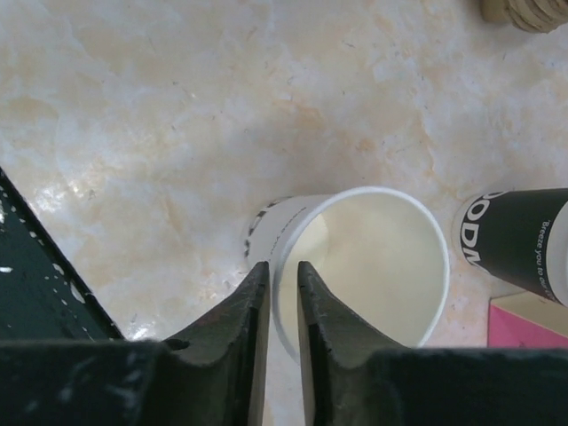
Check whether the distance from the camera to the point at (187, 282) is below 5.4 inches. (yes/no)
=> no
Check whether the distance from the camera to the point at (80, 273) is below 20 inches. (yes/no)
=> yes
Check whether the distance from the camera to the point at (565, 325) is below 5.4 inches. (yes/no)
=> no
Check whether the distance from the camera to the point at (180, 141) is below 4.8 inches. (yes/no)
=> no
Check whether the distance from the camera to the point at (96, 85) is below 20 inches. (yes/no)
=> yes
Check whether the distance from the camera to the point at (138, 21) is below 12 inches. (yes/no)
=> yes
